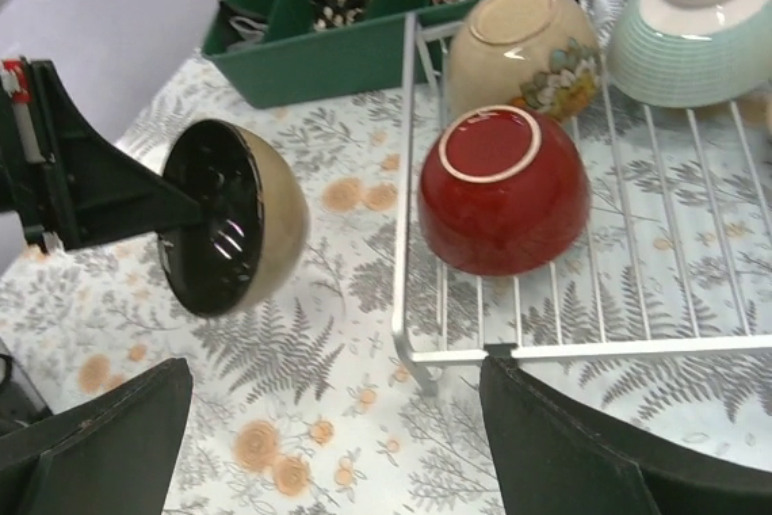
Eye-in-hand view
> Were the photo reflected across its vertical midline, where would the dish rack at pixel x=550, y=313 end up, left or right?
Left
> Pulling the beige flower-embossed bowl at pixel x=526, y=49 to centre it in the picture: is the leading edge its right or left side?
Left
